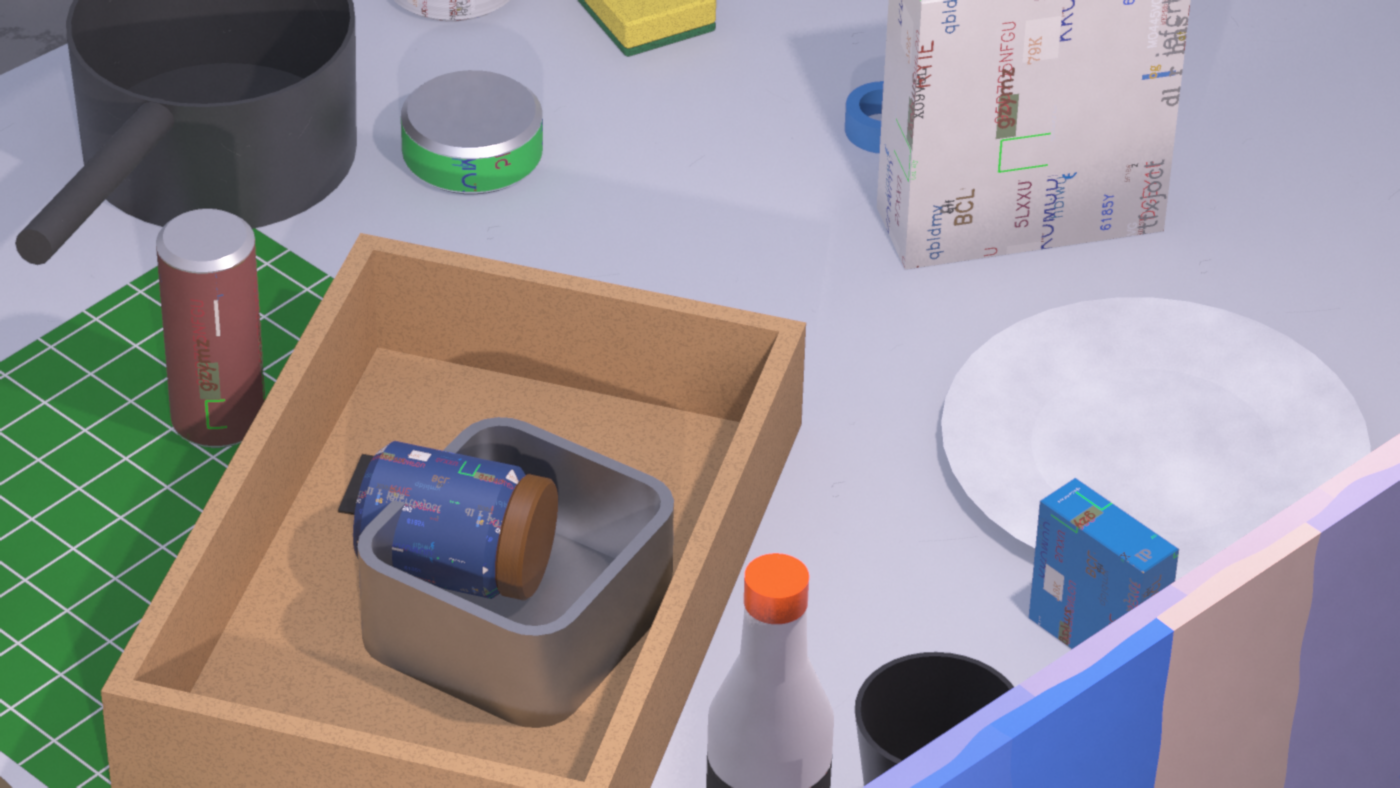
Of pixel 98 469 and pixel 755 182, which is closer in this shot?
pixel 98 469

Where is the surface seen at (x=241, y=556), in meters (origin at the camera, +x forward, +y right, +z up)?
(2.248, -0.243, -0.086)

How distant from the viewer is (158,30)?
8.494 feet

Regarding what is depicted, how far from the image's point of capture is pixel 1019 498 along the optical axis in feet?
7.615

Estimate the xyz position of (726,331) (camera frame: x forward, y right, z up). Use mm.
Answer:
(2336, 15, 34)

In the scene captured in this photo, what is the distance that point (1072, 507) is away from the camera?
220.4 cm

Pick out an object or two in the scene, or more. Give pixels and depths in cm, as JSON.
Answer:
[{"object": "box", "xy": [1093, 564], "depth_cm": 219.9}]

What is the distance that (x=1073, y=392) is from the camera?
2.399m

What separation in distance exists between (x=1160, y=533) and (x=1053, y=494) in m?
0.122

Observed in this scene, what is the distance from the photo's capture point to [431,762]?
6.805ft

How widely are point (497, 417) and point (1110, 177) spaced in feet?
1.400

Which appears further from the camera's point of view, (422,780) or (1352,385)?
(1352,385)

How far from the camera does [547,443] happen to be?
226.2 cm

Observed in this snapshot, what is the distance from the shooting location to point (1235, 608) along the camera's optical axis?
1790 mm

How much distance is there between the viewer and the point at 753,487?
2.277 m

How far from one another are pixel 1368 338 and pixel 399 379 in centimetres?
55.8

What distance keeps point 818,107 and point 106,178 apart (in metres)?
0.472

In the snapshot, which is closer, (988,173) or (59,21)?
(988,173)
